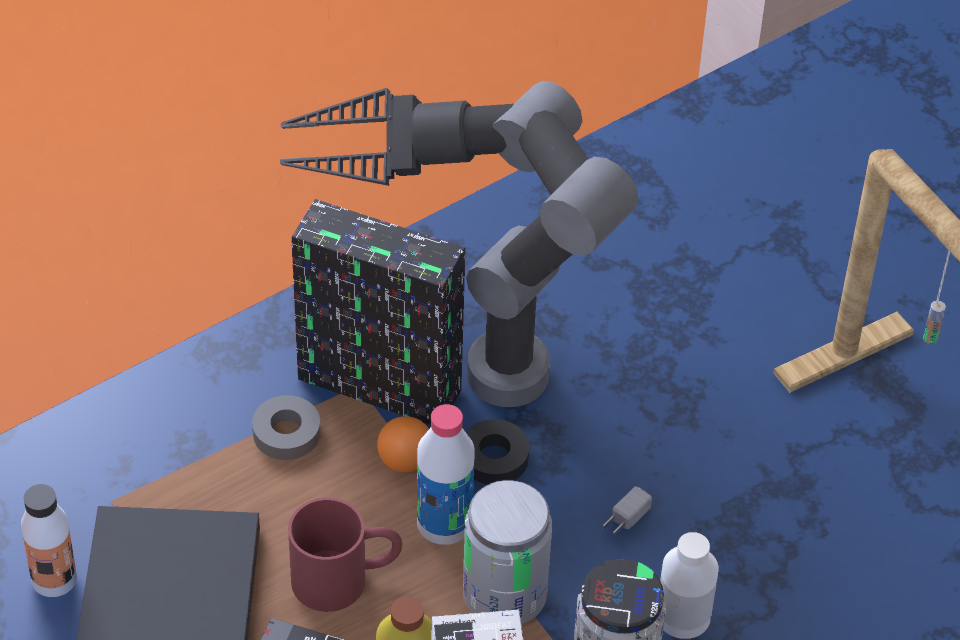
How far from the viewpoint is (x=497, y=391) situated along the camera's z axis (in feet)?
8.823

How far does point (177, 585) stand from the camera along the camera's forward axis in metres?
2.524

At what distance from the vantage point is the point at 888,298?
2820 mm

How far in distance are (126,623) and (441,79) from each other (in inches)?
69.96

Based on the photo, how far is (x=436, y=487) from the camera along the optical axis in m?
2.526

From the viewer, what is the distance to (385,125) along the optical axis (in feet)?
13.288

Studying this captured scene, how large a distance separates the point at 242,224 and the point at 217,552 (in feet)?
4.633

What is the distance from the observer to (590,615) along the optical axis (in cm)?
237.4

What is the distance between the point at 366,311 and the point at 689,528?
0.388 meters

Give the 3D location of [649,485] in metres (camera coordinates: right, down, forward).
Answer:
(0.171, 0.167, 2.651)

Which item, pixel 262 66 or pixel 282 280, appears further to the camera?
pixel 262 66

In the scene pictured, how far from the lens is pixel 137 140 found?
13.179ft

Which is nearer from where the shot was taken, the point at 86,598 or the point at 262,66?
the point at 86,598

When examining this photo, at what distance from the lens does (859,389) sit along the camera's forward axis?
2738mm

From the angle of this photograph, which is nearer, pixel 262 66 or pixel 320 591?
pixel 320 591

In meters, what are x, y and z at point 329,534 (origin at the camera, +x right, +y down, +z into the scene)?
(-0.147, 0.210, 2.563)

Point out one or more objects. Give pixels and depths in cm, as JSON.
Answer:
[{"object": "box", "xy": [378, 311], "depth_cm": 259.0}, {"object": "jar", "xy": [620, 603], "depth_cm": 237.5}]

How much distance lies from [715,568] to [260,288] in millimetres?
1481
